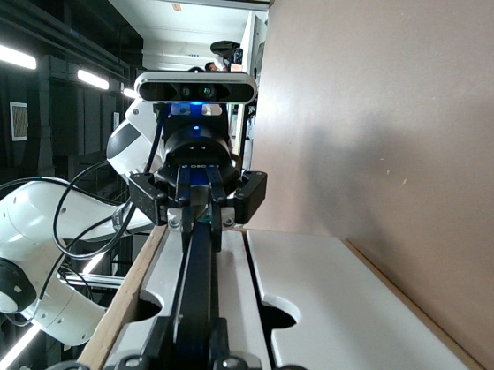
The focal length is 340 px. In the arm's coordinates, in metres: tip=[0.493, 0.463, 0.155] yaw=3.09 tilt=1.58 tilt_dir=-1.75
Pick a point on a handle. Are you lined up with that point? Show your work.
Handle: pixel (196, 274)
Spot straight below the gripper: (323, 347)
Gap right in the image ≈ 0.028 m, after correcting for the viewing angle (in raw pixels, the point is left of the landing spot)
Gap up in the image ≈ 0.018 m
Image right, in the arm's axes = (cos(yaw), sin(yaw)) = (cos(3.09), sin(3.09)) = (-0.999, 0.052)
Image up, in the arm's axes = (-sin(yaw), cos(yaw)) = (-0.052, -0.999)
Move = gap right × image right + gap up × image up = 0.028 × (-0.999, 0.052) + 0.018 × (-0.052, -0.999) = (-0.029, -0.017) m
Goal = tip + move = (0.493, 0.463) + (-0.029, -0.017) = (0.464, 0.446) m
Length of the move = √((-0.029)² + (-0.017)²) = 0.034 m
Lined up (within 0.02 m)? 0.034 ≥ 0.02, so no
